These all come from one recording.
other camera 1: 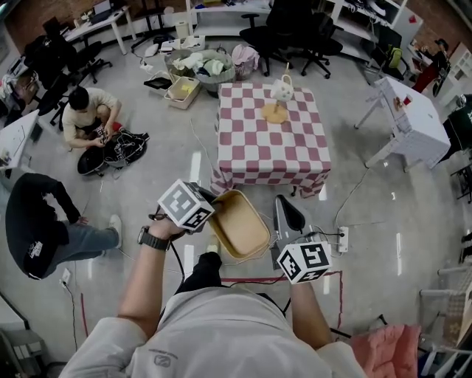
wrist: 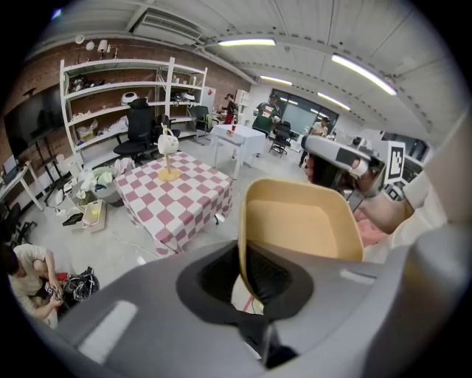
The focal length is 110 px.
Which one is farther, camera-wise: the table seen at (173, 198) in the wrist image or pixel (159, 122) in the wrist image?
Out of the table seen at (173, 198) in the wrist image and pixel (159, 122) in the wrist image, the one further from the camera is pixel (159, 122) in the wrist image.

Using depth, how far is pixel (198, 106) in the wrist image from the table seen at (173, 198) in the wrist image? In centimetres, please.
As the crow flies, pixel (198, 106) in the wrist image to the table seen at (173, 198) in the wrist image is 294cm.

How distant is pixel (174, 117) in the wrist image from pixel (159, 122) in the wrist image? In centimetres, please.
distance from pixel (159, 122) in the wrist image to pixel (174, 117) in the wrist image is roughly 107cm

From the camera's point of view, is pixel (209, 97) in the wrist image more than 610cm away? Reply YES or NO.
NO

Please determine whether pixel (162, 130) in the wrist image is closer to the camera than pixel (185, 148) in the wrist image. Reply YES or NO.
YES

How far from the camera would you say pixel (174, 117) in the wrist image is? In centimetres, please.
From the lens, pixel (174, 117) in the wrist image is about 249cm away.

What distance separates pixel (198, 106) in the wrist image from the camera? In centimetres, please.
The camera sees pixel (198, 106) in the wrist image at a depth of 242cm.

